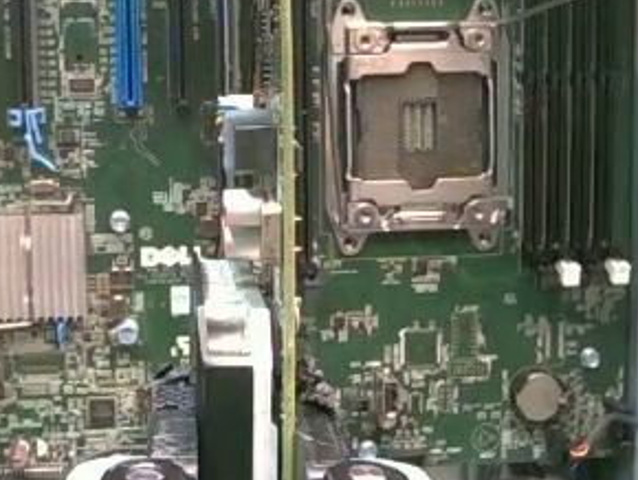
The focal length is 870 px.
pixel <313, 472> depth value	12.2 cm
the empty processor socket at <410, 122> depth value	35.5 cm
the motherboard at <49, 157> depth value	33.2 cm
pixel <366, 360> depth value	37.1 cm
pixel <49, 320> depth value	34.2 cm
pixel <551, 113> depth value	36.6 cm
